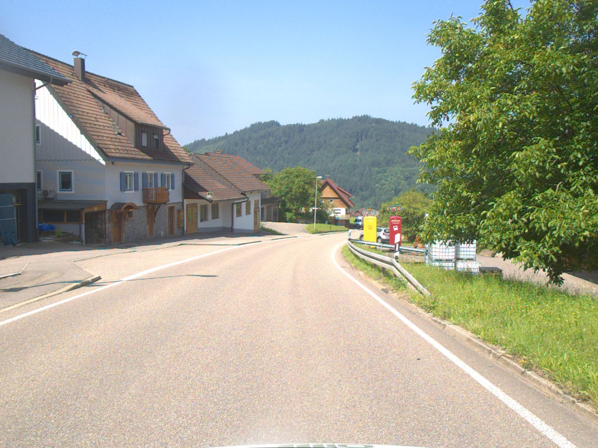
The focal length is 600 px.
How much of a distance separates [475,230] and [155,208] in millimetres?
35958

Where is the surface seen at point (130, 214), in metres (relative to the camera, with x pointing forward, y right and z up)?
(42.94, -11.98, 0.68)

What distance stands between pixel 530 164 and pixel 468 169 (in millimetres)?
2107

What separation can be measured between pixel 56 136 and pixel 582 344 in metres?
38.3

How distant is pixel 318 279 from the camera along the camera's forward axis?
1707 centimetres

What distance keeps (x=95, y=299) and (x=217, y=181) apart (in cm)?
5158

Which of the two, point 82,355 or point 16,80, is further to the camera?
point 16,80

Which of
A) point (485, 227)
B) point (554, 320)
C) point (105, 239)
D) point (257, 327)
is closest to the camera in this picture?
point (554, 320)

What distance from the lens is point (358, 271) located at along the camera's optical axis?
67.5 feet

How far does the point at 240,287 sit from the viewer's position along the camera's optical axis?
1410 cm

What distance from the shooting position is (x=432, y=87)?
13808 mm

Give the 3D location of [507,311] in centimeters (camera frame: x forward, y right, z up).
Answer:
(915, 314, -127)

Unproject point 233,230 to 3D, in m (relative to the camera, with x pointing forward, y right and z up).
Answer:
(64.50, -7.06, -0.64)

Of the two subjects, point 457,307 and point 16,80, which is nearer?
point 457,307

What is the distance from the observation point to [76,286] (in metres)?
13.3

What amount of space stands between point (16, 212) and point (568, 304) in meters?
31.0

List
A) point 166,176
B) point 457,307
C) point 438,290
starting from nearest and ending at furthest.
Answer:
point 457,307 < point 438,290 < point 166,176

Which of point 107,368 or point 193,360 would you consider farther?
point 193,360

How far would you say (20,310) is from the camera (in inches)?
388

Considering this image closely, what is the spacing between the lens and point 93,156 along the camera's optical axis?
3899 centimetres

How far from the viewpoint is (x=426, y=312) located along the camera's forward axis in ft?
35.1

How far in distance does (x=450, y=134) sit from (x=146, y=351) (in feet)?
29.9

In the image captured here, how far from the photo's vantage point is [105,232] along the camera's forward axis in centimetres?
3918
